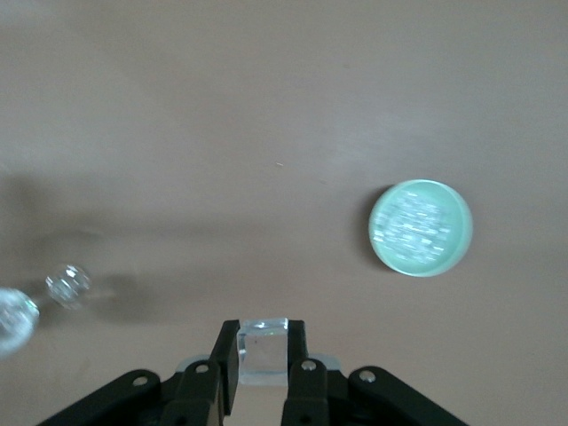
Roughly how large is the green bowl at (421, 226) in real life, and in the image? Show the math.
Actual size ≈ 14.4 cm
Edge pixels: (369, 228), (472, 228)
Size in pixels = 472 - 369 = 103 px
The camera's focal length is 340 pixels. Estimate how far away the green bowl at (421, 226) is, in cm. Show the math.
Distance from the camera = focal length × actual size / size in pixels = 340 × 14.4 / 103 = 47.5 cm
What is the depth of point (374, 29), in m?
0.50
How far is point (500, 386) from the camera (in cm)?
54.8
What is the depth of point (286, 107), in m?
0.51
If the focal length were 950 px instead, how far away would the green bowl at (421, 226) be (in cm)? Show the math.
Distance from the camera = focal length × actual size / size in pixels = 950 × 14.4 / 103 = 132.8 cm
